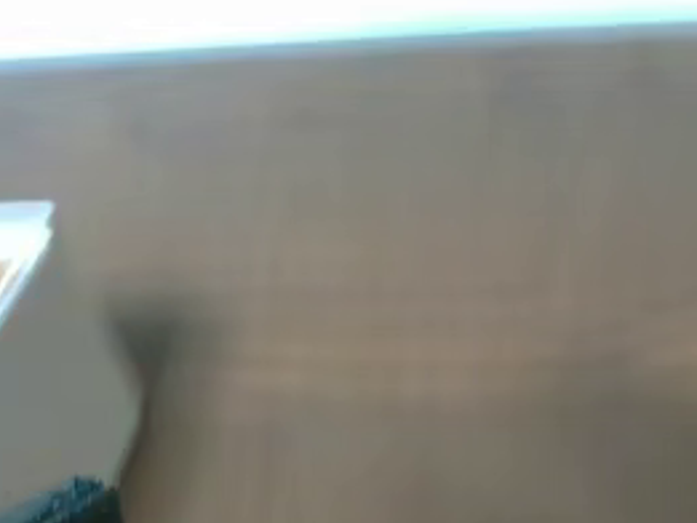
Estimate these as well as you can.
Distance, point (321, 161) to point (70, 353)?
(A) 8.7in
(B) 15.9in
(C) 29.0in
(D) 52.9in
(A) 8.7in
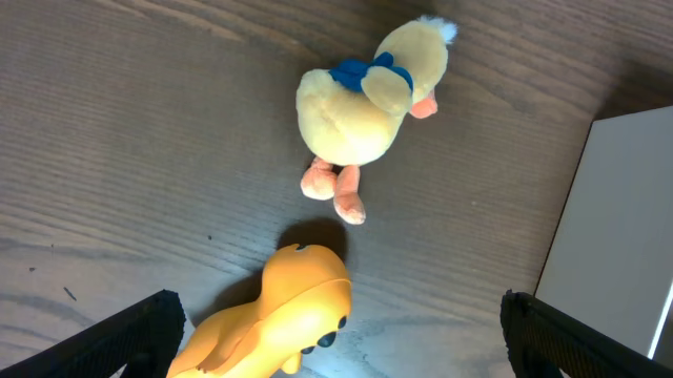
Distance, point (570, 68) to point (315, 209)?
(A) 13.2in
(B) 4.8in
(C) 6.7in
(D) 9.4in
(D) 9.4in
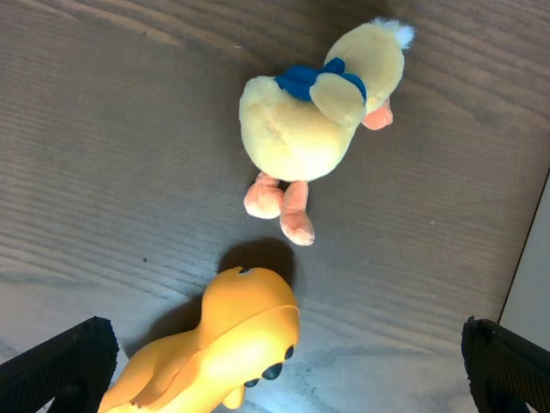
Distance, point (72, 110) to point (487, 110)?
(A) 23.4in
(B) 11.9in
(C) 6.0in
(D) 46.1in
(B) 11.9in
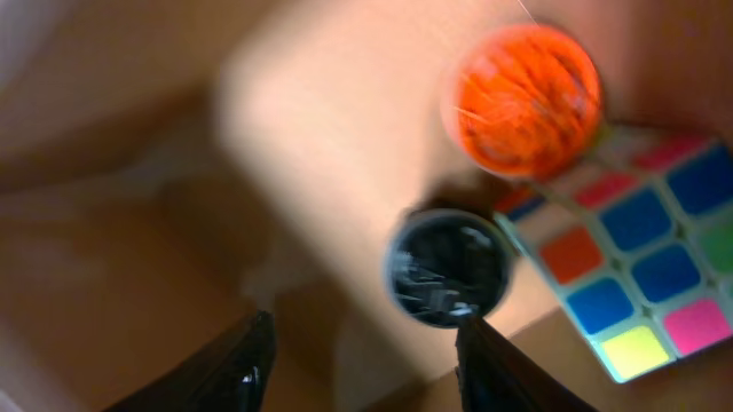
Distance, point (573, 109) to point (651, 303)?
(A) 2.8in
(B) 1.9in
(A) 2.8in
